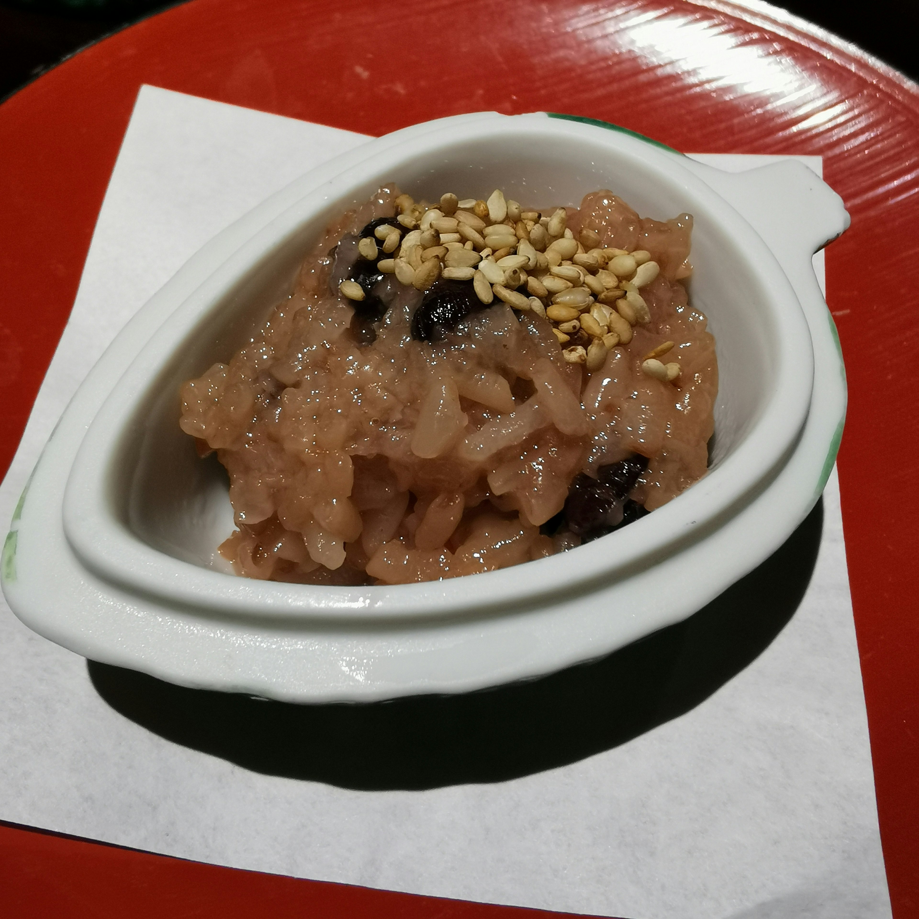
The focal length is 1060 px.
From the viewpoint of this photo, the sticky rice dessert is 11.4 cm away.
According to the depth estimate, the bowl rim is 10.2 cm from the camera.
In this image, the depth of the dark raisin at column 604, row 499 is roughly 11.5 cm.
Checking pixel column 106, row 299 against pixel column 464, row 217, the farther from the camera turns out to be pixel column 106, row 299.
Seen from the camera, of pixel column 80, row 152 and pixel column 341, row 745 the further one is pixel column 80, row 152.
